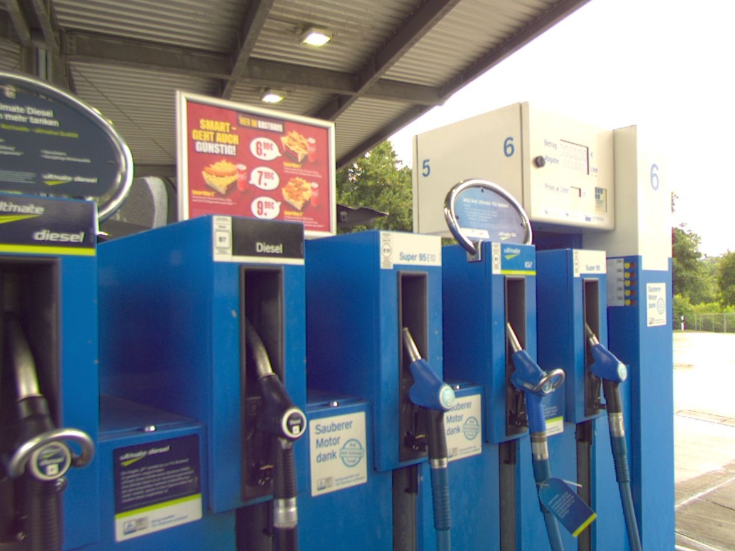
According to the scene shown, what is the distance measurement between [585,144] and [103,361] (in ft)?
6.05

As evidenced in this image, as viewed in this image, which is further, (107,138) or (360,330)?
(360,330)

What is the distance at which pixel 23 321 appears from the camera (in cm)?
152

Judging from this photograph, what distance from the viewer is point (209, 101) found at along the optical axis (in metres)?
1.51

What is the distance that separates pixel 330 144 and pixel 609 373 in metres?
13.6

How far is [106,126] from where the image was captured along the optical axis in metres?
1.07

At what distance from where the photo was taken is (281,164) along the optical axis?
1.49m

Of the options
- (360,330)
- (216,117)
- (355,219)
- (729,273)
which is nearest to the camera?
(216,117)

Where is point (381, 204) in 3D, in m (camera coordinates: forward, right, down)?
(1.54, 0.04, -0.17)

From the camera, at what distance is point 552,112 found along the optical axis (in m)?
1.77

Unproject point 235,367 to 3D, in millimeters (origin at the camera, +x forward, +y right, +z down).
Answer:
(3559, -750, 505)

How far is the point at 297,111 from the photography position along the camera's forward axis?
1.40m

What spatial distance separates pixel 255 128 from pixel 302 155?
19 centimetres

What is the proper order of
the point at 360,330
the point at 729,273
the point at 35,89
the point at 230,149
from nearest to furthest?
1. the point at 35,89
2. the point at 230,149
3. the point at 360,330
4. the point at 729,273

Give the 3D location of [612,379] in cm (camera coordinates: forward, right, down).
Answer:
(1245, 498, 203)

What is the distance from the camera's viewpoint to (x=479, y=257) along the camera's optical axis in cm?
166

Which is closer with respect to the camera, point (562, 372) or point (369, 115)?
point (369, 115)

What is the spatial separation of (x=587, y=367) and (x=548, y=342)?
10.5 meters

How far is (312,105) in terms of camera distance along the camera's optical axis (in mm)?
1627

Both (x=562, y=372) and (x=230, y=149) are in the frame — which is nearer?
(x=230, y=149)

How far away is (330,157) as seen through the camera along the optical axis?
157 cm

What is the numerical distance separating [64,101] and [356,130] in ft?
2.39

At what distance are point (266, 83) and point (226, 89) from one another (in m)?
0.10
